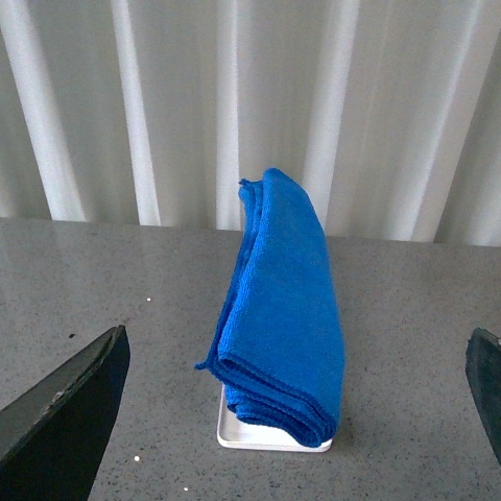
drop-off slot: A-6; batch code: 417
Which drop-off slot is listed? The drop-off slot is A-6.
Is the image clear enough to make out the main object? Yes, the image is evenly lit and the main object is in good focus.
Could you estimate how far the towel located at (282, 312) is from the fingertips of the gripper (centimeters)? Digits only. 22.1
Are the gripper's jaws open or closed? The gripper is open, with its two dark jaws far apart.
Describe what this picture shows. A folded blue cloth is draped over something with a white base on a speckled grey surface, with a pale curtain behind it and dark gripper jaws at both sides.
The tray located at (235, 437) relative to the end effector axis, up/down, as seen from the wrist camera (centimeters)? down: 26.6
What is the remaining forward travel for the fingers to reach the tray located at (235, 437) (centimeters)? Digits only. 17.1
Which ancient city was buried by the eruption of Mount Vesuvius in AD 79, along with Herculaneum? Pompeii
